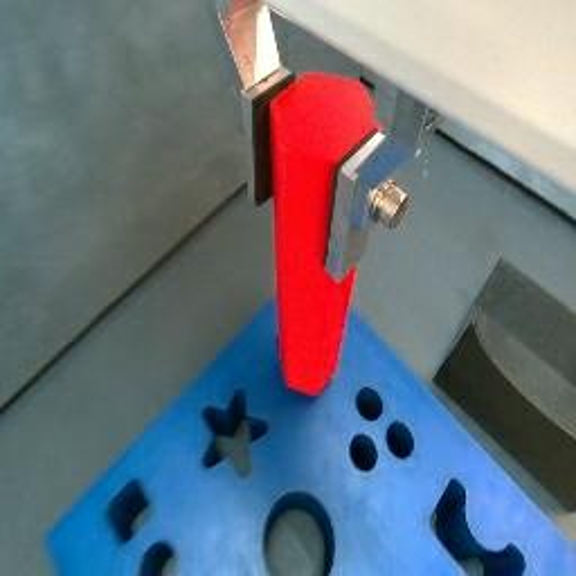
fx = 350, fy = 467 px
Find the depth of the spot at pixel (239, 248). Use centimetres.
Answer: 36.6
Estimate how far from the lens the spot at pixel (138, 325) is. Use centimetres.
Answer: 32.5
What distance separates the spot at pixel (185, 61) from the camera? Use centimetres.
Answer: 35.0
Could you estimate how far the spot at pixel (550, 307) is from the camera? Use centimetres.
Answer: 30.3
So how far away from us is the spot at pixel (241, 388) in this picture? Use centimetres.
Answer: 24.9
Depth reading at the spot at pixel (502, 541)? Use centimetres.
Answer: 20.9
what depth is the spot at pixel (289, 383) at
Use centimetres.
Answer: 22.4
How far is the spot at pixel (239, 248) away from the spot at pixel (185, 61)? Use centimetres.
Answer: 15.0
